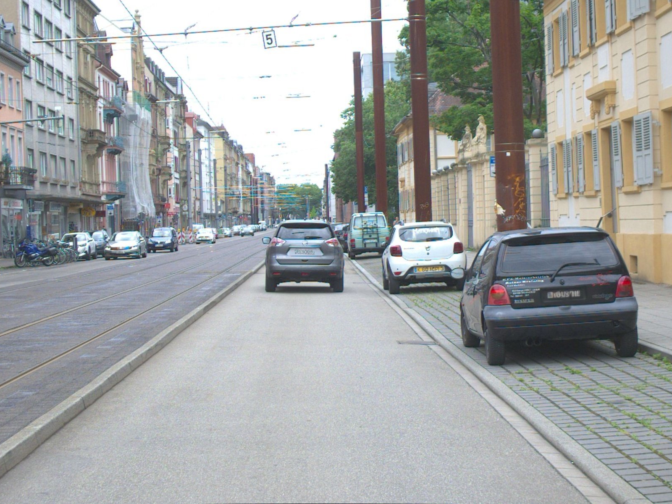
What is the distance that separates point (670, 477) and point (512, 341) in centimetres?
620

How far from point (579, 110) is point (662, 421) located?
26441mm

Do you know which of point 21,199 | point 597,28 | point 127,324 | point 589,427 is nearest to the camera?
point 589,427

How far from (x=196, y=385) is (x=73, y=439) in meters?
3.50

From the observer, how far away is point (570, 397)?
12.4 m

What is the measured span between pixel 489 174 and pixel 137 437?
50948mm

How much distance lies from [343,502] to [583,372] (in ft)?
21.9

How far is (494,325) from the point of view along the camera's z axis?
15.5m

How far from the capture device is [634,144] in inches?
1143

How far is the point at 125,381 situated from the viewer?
13376mm

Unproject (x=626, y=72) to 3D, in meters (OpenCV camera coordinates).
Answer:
(5.98, -3.66, 29.73)

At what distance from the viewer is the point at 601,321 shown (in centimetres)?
1469

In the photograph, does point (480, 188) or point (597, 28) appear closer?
point (597, 28)

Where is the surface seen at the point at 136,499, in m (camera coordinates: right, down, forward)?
(-1.12, 1.38, 8.05)

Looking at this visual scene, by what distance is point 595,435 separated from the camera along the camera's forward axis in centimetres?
1021

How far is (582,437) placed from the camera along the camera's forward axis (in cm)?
1012

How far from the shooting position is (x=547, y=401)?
12156 millimetres

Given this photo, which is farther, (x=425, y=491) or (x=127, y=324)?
(x=127, y=324)

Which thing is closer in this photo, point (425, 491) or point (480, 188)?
point (425, 491)

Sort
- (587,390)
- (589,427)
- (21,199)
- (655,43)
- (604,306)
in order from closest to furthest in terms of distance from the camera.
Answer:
1. (589,427)
2. (587,390)
3. (604,306)
4. (655,43)
5. (21,199)

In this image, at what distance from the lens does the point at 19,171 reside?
7837 cm

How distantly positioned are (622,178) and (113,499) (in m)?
24.6

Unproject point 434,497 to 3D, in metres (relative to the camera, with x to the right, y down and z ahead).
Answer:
(0.55, 1.36, 8.03)
